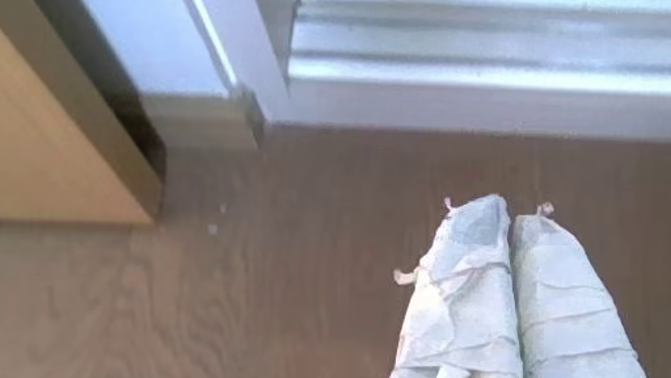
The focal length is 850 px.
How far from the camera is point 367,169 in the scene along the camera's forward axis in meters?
0.840

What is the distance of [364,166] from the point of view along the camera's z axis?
0.843m

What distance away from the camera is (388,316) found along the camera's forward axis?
29.95 inches

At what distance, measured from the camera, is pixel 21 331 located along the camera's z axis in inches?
31.89

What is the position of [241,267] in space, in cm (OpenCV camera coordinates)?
(-8.5, 7.5, 80.7)

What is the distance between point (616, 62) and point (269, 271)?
0.376 m

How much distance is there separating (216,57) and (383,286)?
253mm

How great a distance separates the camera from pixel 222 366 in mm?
764

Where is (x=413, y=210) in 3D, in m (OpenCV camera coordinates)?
(0.077, 0.022, 0.813)

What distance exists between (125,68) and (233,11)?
0.433 ft

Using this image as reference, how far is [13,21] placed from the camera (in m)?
0.582

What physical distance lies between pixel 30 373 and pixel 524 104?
1.703ft

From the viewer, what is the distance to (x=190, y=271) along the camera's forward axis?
81.2 cm

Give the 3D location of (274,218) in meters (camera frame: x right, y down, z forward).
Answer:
(-0.056, 0.030, 0.827)

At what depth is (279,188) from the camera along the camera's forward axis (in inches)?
33.14

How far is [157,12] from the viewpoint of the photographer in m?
0.719

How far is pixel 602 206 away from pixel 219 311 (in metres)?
0.371

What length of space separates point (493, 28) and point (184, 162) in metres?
0.329
